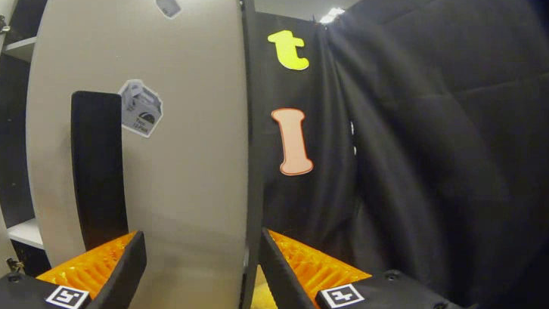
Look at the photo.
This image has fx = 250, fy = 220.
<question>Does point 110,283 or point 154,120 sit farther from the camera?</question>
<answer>Point 154,120.</answer>
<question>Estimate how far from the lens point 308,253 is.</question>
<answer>~4.8 inches.</answer>
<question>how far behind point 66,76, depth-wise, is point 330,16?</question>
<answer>~42.8 inches.</answer>
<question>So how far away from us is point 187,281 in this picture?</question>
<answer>~11.2 inches.</answer>
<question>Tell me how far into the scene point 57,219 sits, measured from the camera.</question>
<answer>~7.8 inches.</answer>
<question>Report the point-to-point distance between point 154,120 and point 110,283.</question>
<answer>~8.6 inches.</answer>
